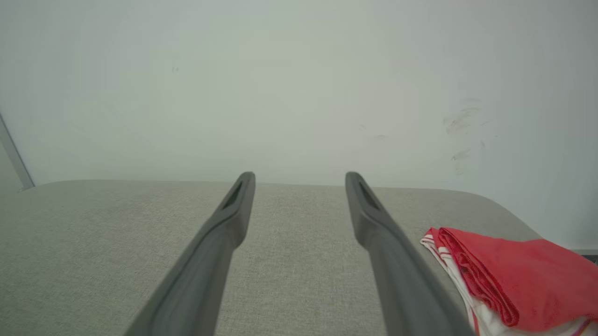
> camera to the spot at column 499, row 233 distance pls
(Unit: centimeters) Roughly is fine.
34 centimeters.
> What distance is the spot at column 254, row 271 from the camera at, in centimeters? Roughly is fine.
27 centimeters.
> What's the camera depth reading for the spot at column 550, row 86, in centimeters? Roughly is fine.
51 centimeters.
> Figure out whether the spot at column 84, row 12 or the spot at column 282, row 215 is nearer the camera.
The spot at column 282, row 215.
> How far is the spot at column 514, row 307 to the spot at column 499, row 233, in centimeters? Roughly is fine.
19 centimeters.
> How much distance separates the camera from the spot at column 188, row 75, in centimeters? Roughly is fine.
61 centimeters.
> Tell me how far it is between the spot at column 550, row 86 and the spot at column 282, row 215. (Unit: centimeters) Roughly is fine.
69 centimeters.
